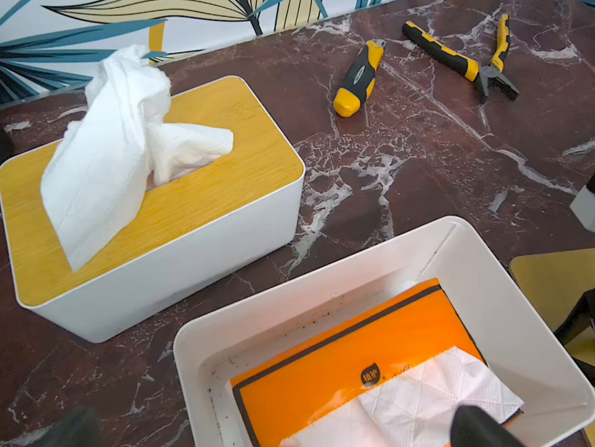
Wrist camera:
Question: In the camera image, if the gripper moves a little to the right, is it moving toward or away from the orange pack?
Answer: Toward

Question: If the gripper needs to reach the orange pack, does it go right or left from the camera's viewpoint?
Answer: Right

